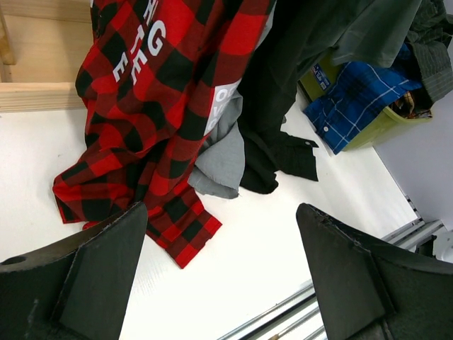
* **the red-and-black buffalo plaid shirt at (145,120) lateral side relative to the gripper:** Left.
* **depth reading for the red-and-black buffalo plaid shirt:** 14.2 in.
